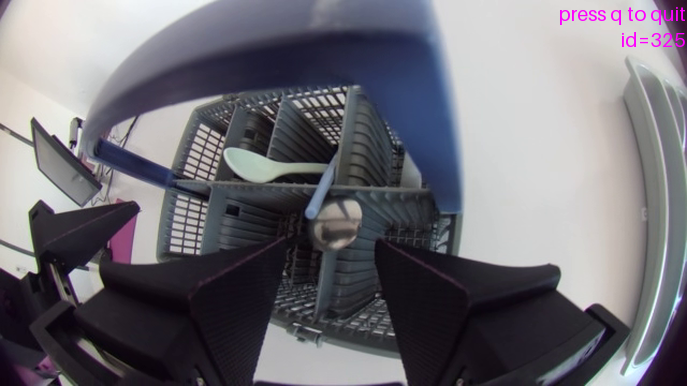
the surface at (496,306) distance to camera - 41 mm
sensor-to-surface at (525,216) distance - 167 mm
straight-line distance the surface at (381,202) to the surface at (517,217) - 147 mm
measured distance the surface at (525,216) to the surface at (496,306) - 184 mm
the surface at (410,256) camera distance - 80 mm
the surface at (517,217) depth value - 170 mm
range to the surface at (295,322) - 109 mm
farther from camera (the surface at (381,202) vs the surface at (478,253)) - The surface at (478,253)
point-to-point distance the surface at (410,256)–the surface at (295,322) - 72 mm
